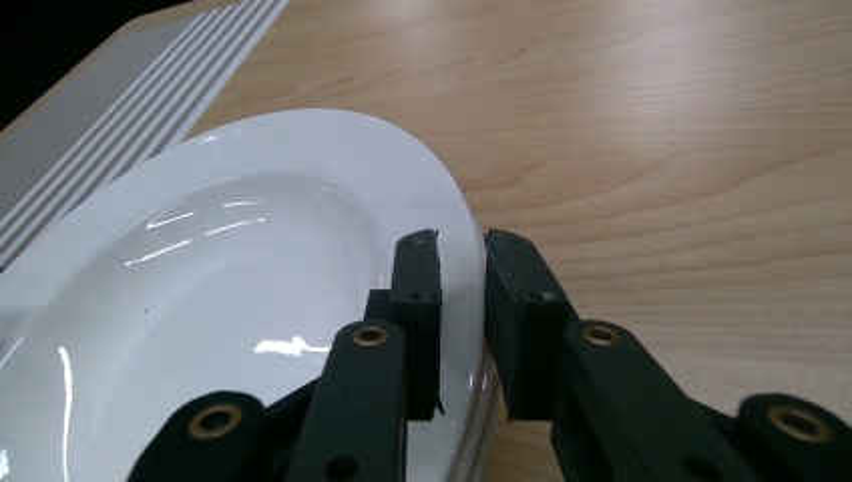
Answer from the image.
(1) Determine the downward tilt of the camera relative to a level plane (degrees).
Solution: 50 deg.
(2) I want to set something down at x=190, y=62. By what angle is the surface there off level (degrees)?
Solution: 2 deg.
